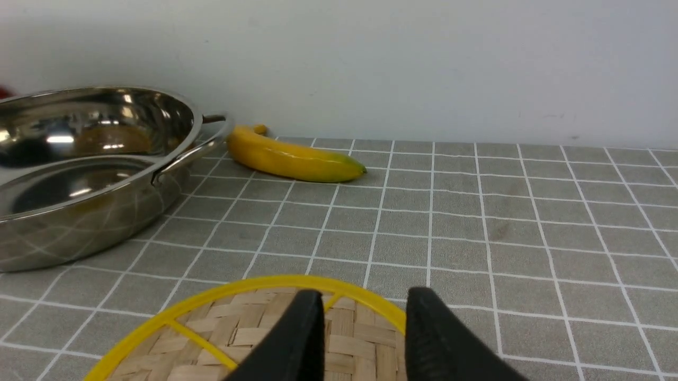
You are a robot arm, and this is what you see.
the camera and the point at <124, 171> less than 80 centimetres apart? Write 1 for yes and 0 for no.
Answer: 1
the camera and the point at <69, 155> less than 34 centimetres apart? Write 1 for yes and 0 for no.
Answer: 0
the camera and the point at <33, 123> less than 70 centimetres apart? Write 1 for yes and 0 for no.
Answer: 1
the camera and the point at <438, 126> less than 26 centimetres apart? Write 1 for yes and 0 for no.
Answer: 0
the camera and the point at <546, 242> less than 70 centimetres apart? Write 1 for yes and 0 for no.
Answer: 1
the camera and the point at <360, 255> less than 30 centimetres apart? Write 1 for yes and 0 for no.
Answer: 0
